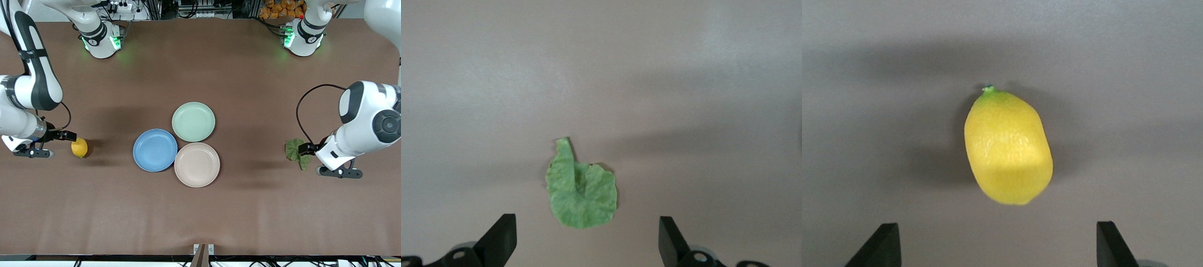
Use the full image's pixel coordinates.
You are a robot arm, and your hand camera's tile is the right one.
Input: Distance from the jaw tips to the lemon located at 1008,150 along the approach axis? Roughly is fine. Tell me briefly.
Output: 6 centimeters.
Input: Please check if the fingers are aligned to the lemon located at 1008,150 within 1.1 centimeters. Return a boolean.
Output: False
